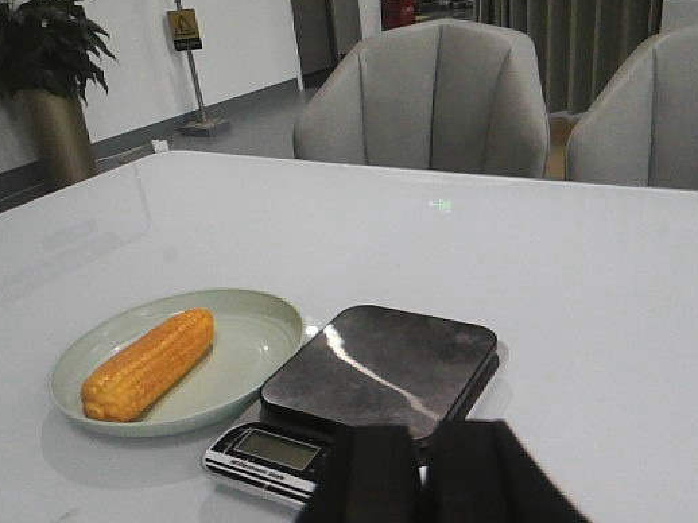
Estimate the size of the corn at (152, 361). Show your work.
Actual size ≈ 12.9 cm
Edge pixels: (89, 417), (209, 312)
Size in pixels = √((209 − 89)² + (417 − 312)²) = 159 px
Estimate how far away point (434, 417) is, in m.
0.42
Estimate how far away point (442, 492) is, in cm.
9.3
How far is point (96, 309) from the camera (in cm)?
67.4
